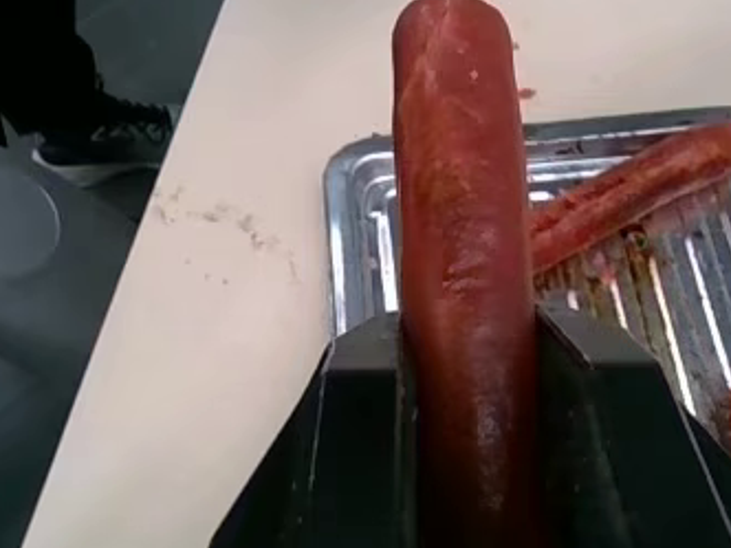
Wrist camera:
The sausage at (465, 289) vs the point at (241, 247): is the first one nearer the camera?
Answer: Yes.
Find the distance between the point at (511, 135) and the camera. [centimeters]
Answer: 9.6cm.
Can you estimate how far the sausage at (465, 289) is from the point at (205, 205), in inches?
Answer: 6.9in.
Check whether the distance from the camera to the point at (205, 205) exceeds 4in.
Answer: Yes.
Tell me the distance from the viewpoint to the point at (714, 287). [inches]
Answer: 9.0in.
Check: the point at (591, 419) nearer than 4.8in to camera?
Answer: Yes.
